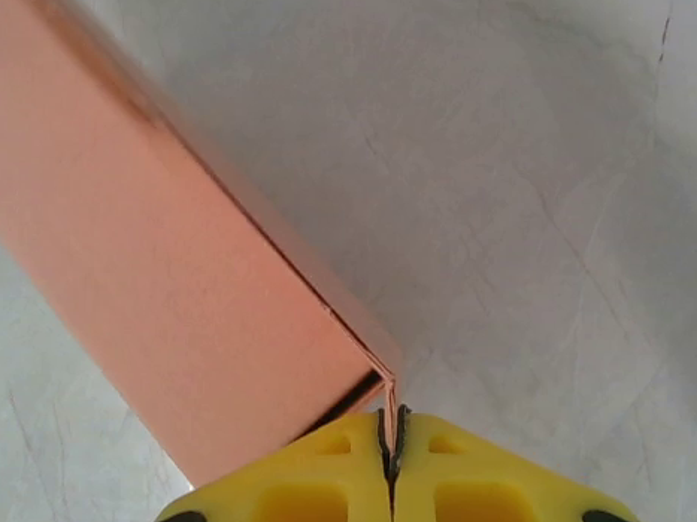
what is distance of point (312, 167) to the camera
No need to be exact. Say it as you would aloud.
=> Twenty-three centimetres.
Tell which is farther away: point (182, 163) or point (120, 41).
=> Point (120, 41).
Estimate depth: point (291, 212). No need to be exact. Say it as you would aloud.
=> Twenty-three centimetres.
